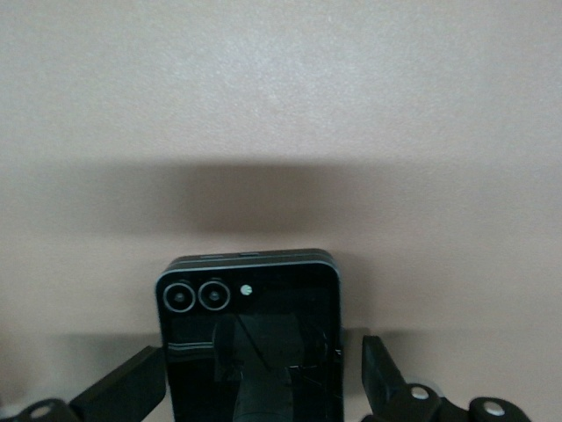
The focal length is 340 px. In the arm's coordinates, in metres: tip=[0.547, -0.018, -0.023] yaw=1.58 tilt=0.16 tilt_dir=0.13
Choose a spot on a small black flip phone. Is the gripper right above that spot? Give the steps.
Small black flip phone: at (249, 333)
Where the gripper would land: (262, 343)
Error right in the picture ~ -0.003 m
Error up in the picture ~ 0.025 m
Picture right, in the arm's axes = (cos(yaw), sin(yaw)) = (cos(1.58), sin(1.58)) = (-0.009, 1.000)
Picture up, in the arm's axes = (-sin(yaw), cos(yaw)) = (-1.000, -0.009)
Move = error right * picture right + error up * picture up = -0.003 * (-0.009, 1.000) + 0.025 * (-1.000, -0.009) = (-0.025, -0.003) m
Goal = tip + move = (0.547, -0.018) + (-0.025, -0.003) = (0.522, -0.021) m
Length of the move = sqrt((-0.025)**2 + (-0.003)**2) = 0.025 m
Lined up (within 0.02 m)? 0.025 >= 0.02, so no
